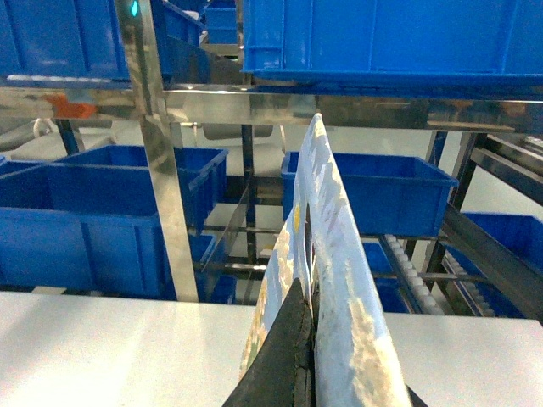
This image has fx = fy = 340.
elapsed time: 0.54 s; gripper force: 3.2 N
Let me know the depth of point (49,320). 53.5 cm
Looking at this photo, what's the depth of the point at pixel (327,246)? 8.7 cm
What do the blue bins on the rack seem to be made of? They seem to be made of plastic.
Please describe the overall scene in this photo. A pale tabletop fills the lower part of the view, with a dark gripper reaching in from the bottom and a pointed, shiny, bluish-white object in front of it. Behind the table is a metal rack holding several blue bins on different levels.
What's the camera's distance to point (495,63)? 34.9 cm
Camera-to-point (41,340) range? 50.5 cm
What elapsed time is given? The elapsed time is 0.54 s.
